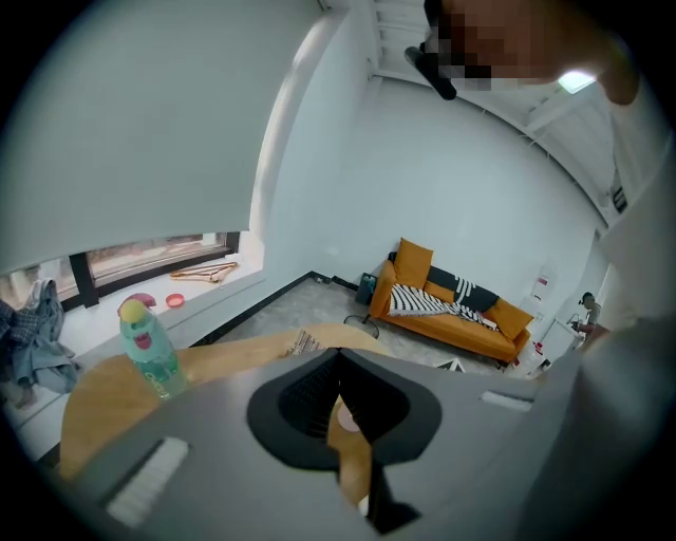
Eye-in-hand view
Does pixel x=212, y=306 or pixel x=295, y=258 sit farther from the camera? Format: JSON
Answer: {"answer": "pixel x=295, y=258"}
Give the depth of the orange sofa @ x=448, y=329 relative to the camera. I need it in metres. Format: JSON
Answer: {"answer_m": 1.16}
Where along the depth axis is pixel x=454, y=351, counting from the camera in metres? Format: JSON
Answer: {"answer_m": 1.31}
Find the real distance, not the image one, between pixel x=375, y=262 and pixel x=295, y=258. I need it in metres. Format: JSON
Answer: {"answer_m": 0.95}
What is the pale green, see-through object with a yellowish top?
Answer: It looks like a bottle.
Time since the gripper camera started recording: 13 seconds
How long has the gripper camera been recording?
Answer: It has been recording for 13 seconds.
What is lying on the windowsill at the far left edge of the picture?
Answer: Some bluish clothing or fabric
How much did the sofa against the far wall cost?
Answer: The photo doesn't show what the sofa cost, so I can't tell.
